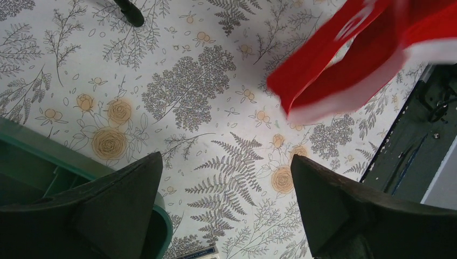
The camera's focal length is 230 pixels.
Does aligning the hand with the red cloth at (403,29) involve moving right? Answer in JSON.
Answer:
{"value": true}
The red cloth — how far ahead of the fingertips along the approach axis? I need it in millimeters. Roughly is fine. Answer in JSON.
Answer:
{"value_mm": 79}
